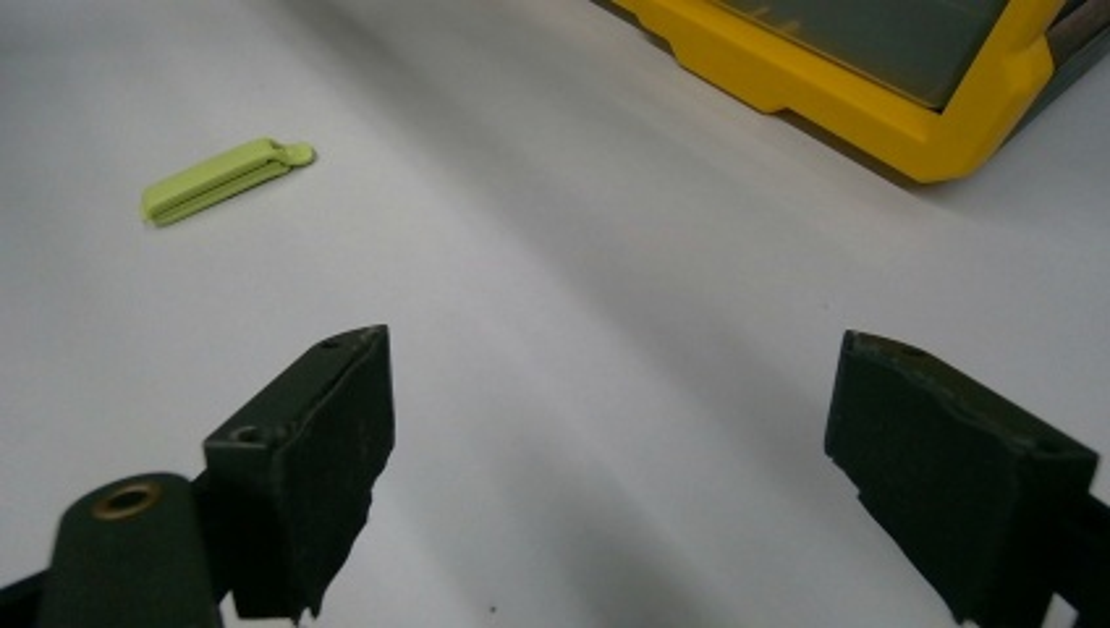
Operator: From the camera, how far is the case?
Robot: 8.2 inches
Operator: How much does the clip measure along its longest side?
Robot: 2.6 inches
Operator: open gripper how much for the clip?
Robot: 0.7 inches
